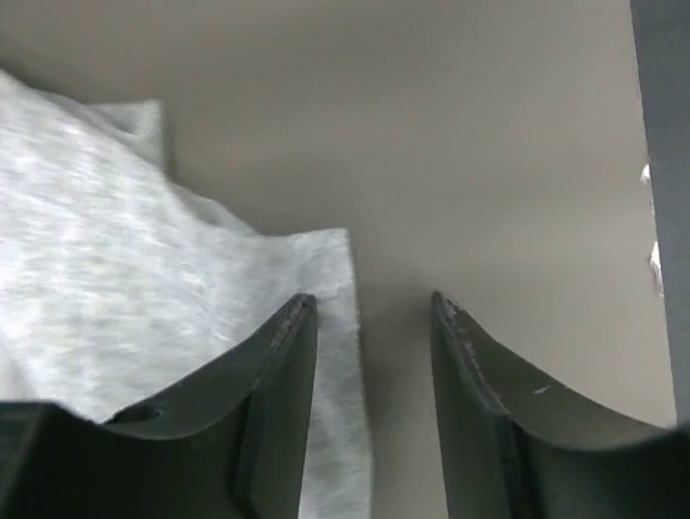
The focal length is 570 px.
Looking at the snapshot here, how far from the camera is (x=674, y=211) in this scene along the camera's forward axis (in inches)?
5.38

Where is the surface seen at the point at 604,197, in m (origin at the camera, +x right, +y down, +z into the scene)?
(0.065, -0.016, 0.140)

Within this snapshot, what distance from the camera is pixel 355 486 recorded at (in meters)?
0.164

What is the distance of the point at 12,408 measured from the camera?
0.036 metres

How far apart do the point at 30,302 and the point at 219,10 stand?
102 mm

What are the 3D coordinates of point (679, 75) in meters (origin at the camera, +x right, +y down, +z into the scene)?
(0.081, -0.045, 0.133)

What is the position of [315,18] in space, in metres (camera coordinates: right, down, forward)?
(-0.008, -0.064, 0.150)

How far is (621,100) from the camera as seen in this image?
0.447ft

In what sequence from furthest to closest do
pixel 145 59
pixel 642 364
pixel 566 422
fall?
pixel 145 59
pixel 642 364
pixel 566 422

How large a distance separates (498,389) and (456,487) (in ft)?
0.094

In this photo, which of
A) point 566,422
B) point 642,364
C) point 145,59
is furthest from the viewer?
point 145,59

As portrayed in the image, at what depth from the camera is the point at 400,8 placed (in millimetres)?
145

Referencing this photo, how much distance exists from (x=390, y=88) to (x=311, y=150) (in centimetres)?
2.7

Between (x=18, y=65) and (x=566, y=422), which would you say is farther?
(x=18, y=65)

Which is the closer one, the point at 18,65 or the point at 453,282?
the point at 453,282

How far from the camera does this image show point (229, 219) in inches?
6.37

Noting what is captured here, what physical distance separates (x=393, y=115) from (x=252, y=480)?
0.333 ft

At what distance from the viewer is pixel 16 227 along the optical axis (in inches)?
6.64

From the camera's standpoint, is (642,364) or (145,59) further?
(145,59)

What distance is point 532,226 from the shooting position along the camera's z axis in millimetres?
145

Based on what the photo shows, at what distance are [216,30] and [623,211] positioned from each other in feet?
0.389

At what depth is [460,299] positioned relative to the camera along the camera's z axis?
15.2cm

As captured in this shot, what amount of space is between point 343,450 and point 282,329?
62mm
